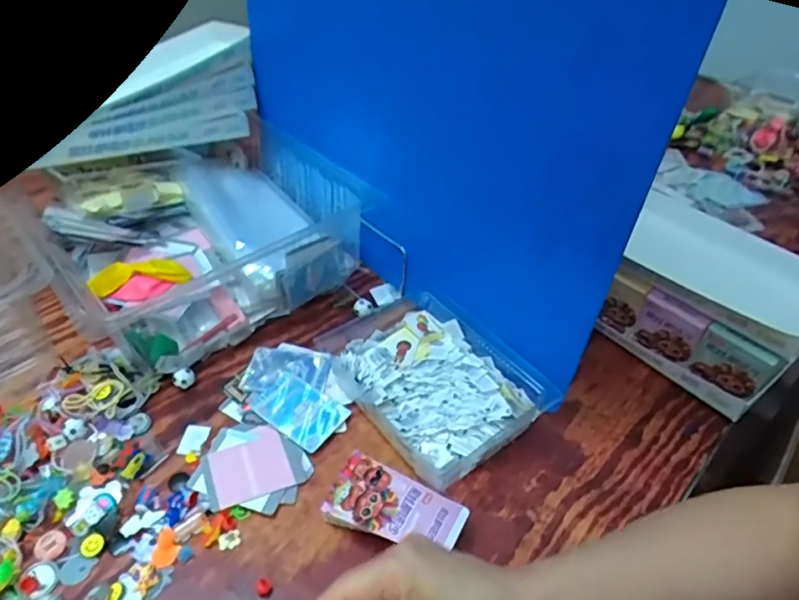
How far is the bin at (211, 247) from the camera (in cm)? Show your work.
Edges: (55, 275), (380, 199)
Actual span ~ 44.8 cm
Span in pixels = sqrt((380 - 55)**2 + (275 - 199)**2) = 334 px
Focal length ~ 550 px
Distance = focal length * actual span / span in pixels = 550 * 44.8 / 334 = 73.8 cm
